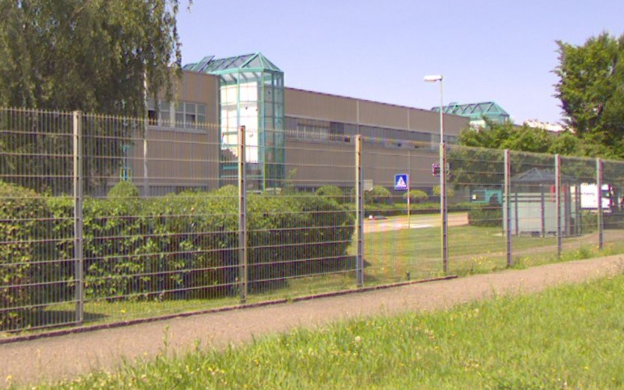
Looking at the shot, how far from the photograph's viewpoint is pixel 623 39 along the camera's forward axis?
164ft

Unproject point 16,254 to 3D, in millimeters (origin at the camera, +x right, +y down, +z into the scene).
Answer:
(-3276, 657, 8519)

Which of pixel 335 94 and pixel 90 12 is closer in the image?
pixel 90 12

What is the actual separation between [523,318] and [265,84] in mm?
49264

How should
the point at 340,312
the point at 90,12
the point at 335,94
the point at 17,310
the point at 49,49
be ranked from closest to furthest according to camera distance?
the point at 17,310
the point at 340,312
the point at 90,12
the point at 49,49
the point at 335,94

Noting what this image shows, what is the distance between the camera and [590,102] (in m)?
48.4

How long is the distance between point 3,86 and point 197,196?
6579 millimetres

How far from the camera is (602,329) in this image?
8412 mm

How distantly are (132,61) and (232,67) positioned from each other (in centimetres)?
3665

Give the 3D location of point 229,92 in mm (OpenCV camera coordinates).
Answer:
(-6410, -7679, 62544)

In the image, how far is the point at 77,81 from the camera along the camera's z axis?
18343 millimetres

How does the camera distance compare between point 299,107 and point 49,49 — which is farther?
point 299,107

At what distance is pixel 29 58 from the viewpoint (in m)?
18.7

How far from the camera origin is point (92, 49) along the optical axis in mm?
18825

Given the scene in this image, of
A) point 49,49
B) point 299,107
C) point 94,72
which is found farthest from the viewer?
point 299,107

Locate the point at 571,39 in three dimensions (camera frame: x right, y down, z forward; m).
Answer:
(14.09, -8.49, 49.69)

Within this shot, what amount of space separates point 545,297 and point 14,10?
16.4 metres

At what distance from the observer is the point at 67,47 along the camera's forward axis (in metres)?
19.1

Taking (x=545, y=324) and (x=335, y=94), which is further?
(x=335, y=94)

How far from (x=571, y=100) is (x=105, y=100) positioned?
1411 inches

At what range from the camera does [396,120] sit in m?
80.0

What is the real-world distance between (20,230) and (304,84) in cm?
5849

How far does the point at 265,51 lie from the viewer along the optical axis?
2298 inches
